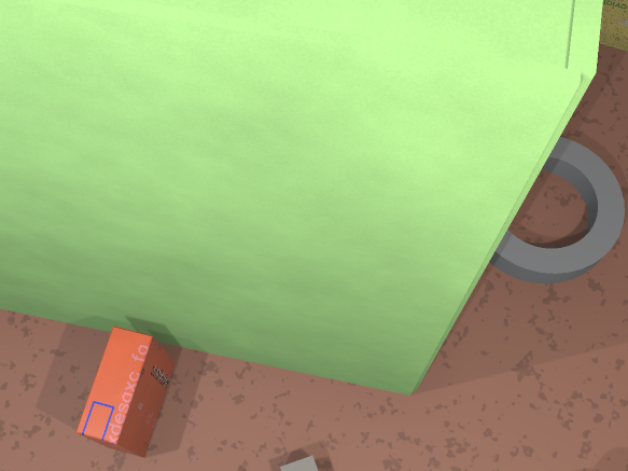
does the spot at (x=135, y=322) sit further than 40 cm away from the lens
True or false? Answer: true
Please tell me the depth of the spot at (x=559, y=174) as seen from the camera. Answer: about 63.5 cm
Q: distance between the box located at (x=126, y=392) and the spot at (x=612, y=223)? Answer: about 37.0 cm
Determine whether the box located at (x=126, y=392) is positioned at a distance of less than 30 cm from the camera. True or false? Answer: false
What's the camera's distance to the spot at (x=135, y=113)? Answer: about 25.2 cm
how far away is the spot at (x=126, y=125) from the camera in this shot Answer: about 26.1 cm
